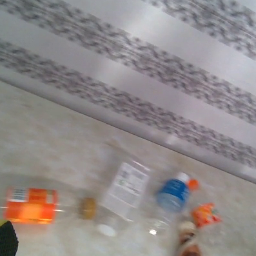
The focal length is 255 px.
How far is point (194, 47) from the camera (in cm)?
49.1
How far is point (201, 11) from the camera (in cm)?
44.0
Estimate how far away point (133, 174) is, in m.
0.527
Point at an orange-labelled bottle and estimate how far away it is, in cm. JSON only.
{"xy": [30, 204], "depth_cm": 40.3}
